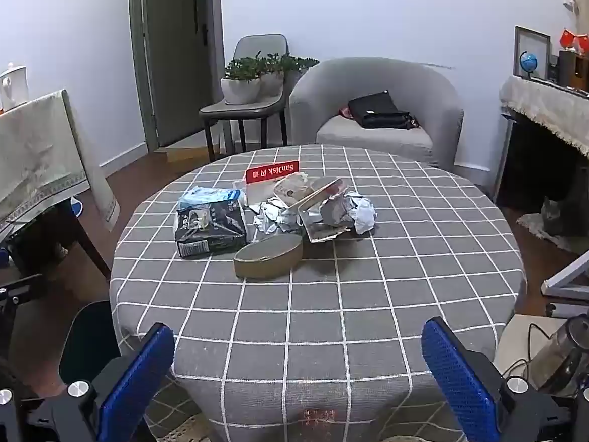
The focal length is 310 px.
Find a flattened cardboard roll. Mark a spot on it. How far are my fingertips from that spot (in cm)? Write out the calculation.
Where the fingertips would meet: pixel (299, 317), depth: about 12.9 cm
Flattened cardboard roll: pixel (269, 256), depth: about 26.3 cm
Ahead = object depth - fingertip depth = 26.3 - 12.9 = 13.4 cm
Right of the fingertips: about -2.5 cm
Down from the fingertips: about -1.6 cm
Straight-line distance = sqrt(ahead^2 + right^2 + down^2) = sqrt(13.4^2 + (-2.5)^2 + (-1.6)^2) = 13.7 cm
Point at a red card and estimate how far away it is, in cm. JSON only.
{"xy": [273, 172], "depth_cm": 37.7}
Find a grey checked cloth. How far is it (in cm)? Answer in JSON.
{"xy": [323, 296], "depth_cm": 24.9}
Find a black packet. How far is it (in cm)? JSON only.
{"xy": [211, 229], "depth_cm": 29.6}
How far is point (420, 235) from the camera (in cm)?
31.8
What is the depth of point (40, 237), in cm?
104.8
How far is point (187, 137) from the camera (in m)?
2.72
